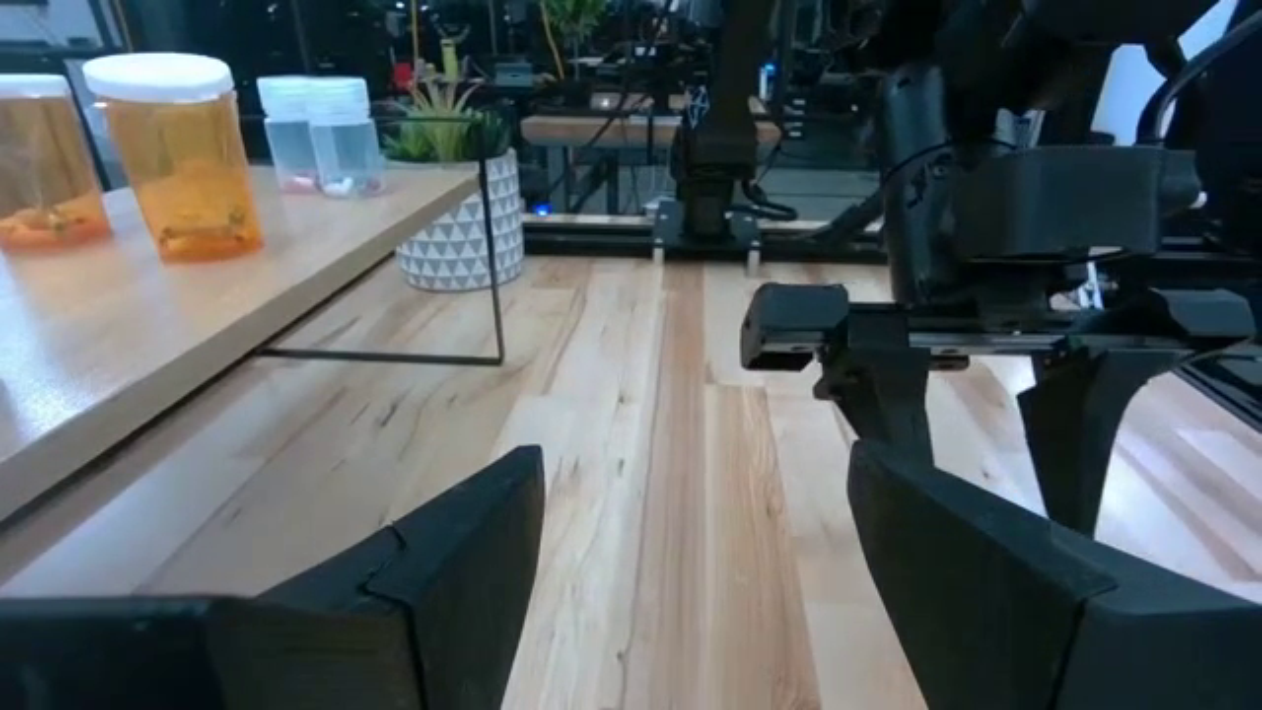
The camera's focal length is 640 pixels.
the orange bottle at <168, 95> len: 0.082m.
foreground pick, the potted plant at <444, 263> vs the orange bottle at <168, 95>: The orange bottle.
